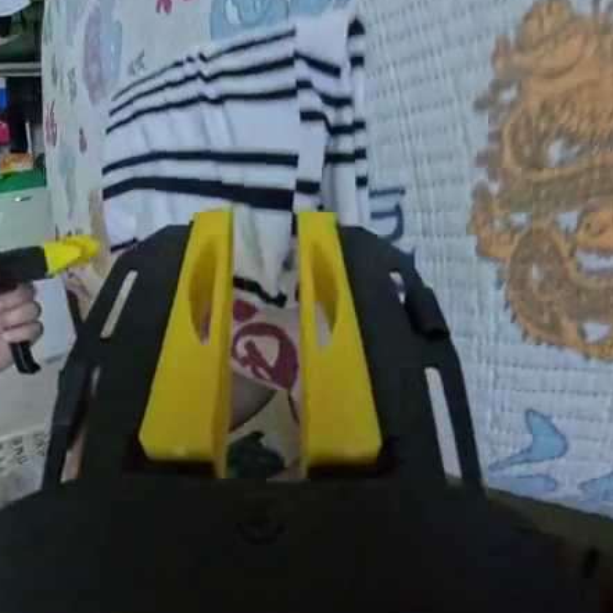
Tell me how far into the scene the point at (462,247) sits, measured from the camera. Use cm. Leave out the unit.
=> 15.5
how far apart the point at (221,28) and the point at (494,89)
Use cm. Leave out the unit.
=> 18.1
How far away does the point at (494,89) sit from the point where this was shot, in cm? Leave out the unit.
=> 12.2
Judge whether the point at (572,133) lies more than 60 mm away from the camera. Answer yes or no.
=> yes
